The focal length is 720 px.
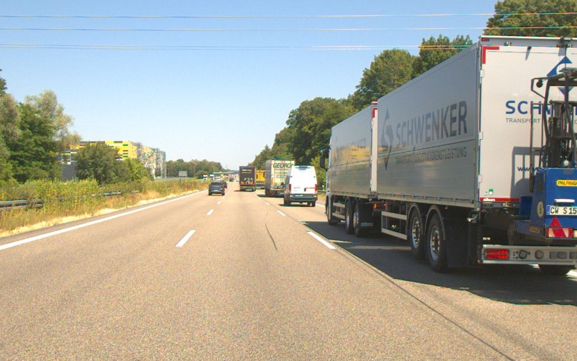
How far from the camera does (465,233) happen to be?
11.6 meters

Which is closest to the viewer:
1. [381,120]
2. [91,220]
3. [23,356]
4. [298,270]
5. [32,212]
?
[23,356]

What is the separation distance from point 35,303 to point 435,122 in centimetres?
750

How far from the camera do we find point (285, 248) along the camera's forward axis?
17.0m

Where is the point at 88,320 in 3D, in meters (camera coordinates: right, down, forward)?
(-2.21, 1.47, 7.86)

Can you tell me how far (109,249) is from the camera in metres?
16.2

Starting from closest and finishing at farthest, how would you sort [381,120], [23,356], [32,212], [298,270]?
[23,356]
[298,270]
[381,120]
[32,212]

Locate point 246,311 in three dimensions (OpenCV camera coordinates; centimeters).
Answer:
(-52, 152, 878)

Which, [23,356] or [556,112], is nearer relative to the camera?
[23,356]

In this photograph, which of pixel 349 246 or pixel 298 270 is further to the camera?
pixel 349 246

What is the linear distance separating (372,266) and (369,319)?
5478 mm

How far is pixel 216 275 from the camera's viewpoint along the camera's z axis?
11.9 metres

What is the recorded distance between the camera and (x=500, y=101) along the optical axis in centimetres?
994

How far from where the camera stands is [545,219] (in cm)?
951

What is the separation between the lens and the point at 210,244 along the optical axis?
58.8ft

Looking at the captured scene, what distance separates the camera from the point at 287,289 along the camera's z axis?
1044 centimetres

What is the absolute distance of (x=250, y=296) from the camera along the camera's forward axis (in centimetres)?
978

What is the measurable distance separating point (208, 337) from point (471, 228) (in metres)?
5.84

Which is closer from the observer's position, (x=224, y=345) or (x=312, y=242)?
(x=224, y=345)

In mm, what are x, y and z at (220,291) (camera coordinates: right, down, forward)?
(-990, 1539, 10456)

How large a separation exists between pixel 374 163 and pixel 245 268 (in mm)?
6803

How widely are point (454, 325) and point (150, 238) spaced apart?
12548 millimetres

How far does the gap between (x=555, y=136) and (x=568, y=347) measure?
3455mm
